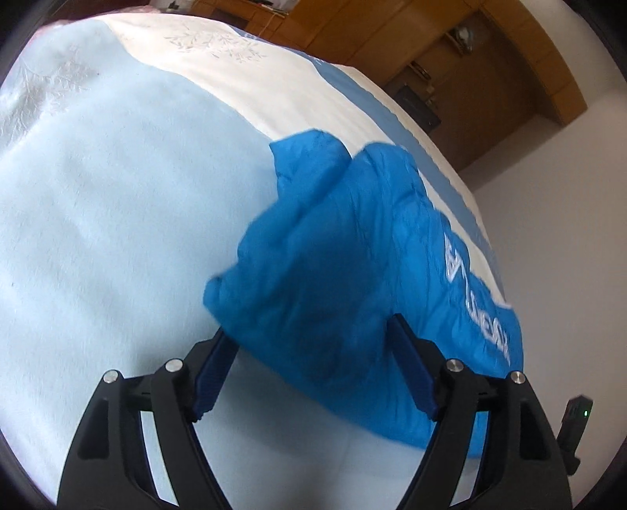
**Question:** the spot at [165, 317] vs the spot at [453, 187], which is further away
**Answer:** Probably the spot at [453, 187].

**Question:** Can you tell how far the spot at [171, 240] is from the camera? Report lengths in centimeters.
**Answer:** The depth is 11.6 cm.

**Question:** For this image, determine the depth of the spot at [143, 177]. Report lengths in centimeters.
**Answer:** That's 12.0 cm.

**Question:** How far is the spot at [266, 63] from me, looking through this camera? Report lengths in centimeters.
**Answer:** Somewhere near 31.2 cm.

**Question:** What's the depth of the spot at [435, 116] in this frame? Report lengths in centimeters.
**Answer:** I'd say 152.6 cm.

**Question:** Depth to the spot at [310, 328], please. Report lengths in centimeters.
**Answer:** 11.2 cm, roughly.

